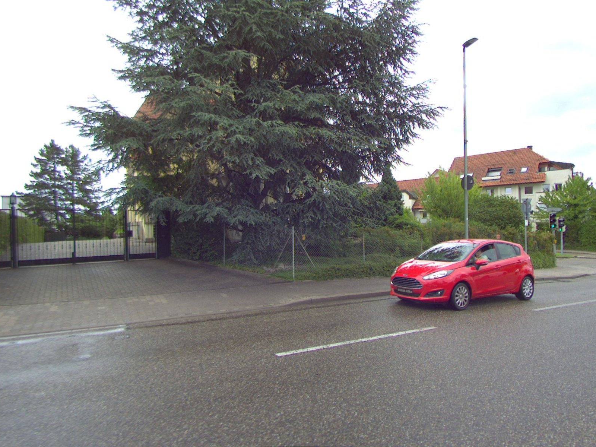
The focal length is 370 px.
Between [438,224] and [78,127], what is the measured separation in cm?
1443

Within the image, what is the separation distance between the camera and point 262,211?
1242 cm

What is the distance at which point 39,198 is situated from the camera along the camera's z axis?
163ft

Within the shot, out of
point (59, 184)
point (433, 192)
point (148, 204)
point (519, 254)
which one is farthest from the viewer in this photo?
point (59, 184)

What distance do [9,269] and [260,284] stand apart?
26.1 ft

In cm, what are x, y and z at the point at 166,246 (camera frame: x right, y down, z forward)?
(-517, 87, 1443)

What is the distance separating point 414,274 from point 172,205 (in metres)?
7.93

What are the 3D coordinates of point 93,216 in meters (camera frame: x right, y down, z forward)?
(-32.15, -1.08, 57.94)

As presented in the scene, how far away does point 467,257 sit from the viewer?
826cm

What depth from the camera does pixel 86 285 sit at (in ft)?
31.4

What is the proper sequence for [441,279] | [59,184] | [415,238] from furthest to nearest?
1. [59,184]
2. [415,238]
3. [441,279]

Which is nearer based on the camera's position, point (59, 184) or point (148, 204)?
point (148, 204)

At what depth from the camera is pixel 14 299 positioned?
26.3 feet

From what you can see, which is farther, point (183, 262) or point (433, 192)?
point (433, 192)

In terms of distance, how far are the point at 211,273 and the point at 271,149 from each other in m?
4.19

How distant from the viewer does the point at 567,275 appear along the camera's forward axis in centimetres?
1469

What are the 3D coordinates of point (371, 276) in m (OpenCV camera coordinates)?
(2.49, 1.72, 12.39)

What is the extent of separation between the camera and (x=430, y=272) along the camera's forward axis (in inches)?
315

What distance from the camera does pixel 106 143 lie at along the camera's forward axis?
45.1 feet

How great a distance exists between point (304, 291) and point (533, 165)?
55.8 metres

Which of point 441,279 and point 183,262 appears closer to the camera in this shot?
point 441,279

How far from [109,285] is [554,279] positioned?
45.8 feet

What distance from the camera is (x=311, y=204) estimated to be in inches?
466
